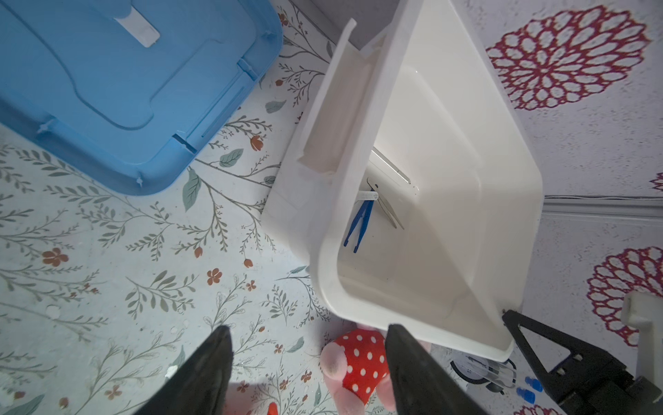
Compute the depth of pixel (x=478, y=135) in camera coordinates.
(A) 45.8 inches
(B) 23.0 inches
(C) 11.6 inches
C
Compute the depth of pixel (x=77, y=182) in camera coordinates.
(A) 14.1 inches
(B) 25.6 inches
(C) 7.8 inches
C
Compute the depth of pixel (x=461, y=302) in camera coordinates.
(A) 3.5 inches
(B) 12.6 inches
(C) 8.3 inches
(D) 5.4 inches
B
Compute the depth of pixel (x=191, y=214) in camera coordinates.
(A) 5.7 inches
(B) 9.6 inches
B
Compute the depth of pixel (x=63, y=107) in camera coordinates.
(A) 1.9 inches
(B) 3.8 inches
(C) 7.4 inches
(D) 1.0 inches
C
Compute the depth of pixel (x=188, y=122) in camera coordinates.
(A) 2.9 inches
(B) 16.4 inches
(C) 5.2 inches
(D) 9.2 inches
D
